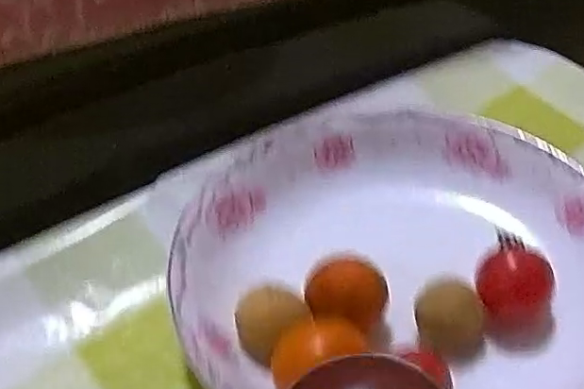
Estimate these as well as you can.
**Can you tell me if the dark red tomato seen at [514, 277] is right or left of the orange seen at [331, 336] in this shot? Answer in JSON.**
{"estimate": "right"}

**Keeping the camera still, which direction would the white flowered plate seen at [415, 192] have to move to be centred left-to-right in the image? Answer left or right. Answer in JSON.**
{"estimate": "left"}

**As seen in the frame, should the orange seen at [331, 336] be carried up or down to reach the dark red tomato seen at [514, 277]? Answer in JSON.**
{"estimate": "up"}

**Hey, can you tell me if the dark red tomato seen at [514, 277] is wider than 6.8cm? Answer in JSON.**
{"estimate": false}

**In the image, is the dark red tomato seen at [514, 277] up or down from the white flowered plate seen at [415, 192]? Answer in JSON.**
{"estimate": "down"}

